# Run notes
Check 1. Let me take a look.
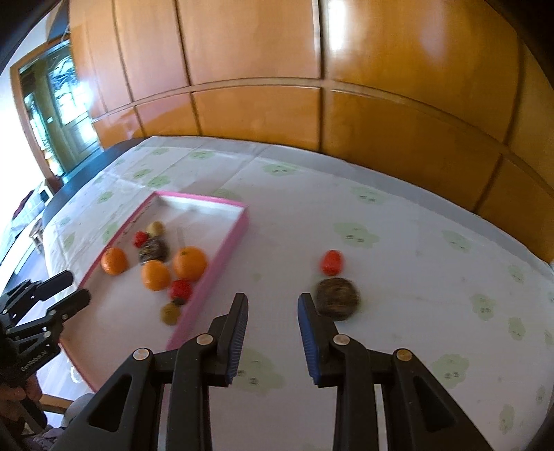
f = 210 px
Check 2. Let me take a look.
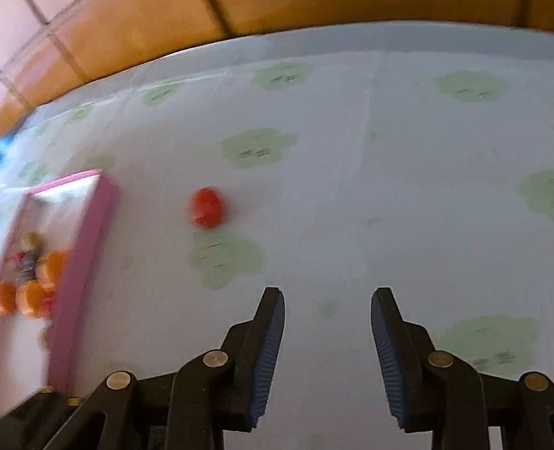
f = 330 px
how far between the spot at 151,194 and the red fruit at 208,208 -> A string stretched from the spot at 151,194 to the red fruit at 208,208 would measure 8.8 cm.
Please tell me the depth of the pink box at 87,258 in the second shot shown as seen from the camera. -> Along the camera's viewing axis, the pink box at 87,258 in the second shot shown is 26.0 cm out.
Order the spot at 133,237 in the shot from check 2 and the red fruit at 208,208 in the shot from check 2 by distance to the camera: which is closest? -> Between the spot at 133,237 in the shot from check 2 and the red fruit at 208,208 in the shot from check 2, the one that comes first in depth is the red fruit at 208,208 in the shot from check 2.
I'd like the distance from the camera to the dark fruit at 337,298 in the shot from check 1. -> The estimated depth of the dark fruit at 337,298 in the shot from check 1 from the camera is 19.9 cm.
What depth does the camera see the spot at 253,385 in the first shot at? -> The spot at 253,385 in the first shot has a depth from the camera of 16.9 cm.
